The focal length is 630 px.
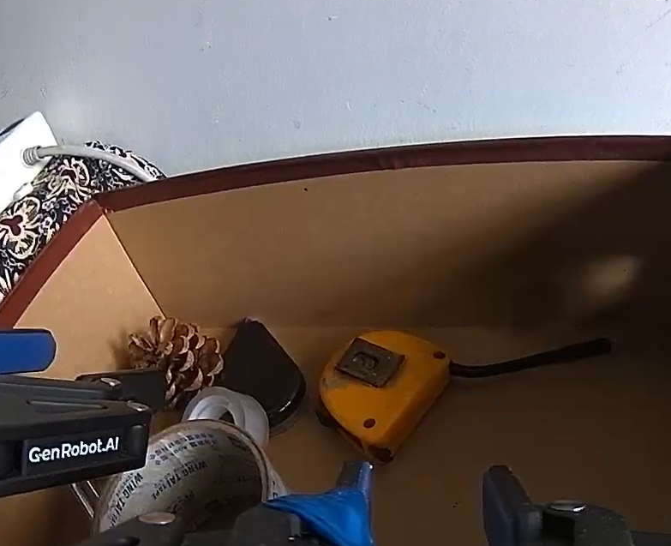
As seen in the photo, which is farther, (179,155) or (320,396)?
(179,155)

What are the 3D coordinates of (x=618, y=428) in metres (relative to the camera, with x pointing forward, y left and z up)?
(0.259, -0.125, -0.069)

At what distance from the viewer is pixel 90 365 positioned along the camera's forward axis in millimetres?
343

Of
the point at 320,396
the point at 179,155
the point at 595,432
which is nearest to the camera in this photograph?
the point at 595,432

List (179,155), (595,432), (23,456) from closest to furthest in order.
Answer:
(23,456) → (595,432) → (179,155)

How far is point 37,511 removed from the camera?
0.277 m

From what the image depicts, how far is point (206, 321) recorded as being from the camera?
1.297 feet

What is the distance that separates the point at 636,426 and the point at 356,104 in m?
0.218

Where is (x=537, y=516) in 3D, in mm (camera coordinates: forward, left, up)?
(94, -32, -39)

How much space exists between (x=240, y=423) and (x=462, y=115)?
190mm

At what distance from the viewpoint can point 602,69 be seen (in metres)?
0.280

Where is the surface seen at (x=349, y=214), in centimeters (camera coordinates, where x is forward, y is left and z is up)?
(31.1, -0.6, 2.8)

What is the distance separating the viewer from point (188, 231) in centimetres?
34.6

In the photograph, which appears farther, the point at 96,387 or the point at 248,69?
the point at 248,69

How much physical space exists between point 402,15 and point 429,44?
0.020 metres

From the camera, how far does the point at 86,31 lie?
361 millimetres

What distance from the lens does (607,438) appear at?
0.257m

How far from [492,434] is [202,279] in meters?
0.188

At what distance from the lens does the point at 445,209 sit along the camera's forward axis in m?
0.292

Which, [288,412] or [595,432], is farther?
[288,412]

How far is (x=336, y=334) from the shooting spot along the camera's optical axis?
1.184ft

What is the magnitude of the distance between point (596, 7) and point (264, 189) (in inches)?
7.15

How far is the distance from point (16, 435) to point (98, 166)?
0.891ft
